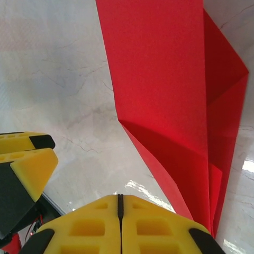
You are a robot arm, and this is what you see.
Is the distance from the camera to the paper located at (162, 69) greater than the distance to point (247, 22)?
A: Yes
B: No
A
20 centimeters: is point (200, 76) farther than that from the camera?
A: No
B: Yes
A
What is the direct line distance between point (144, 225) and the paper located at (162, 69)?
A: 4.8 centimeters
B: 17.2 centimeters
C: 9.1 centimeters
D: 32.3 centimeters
C
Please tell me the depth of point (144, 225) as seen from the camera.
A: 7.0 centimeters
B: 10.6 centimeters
A
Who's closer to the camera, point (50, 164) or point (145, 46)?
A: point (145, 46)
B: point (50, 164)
A
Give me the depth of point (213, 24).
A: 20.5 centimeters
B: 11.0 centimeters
B
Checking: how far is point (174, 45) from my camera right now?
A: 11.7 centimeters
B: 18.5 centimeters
A
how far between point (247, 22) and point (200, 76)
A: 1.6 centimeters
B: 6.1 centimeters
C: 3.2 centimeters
C
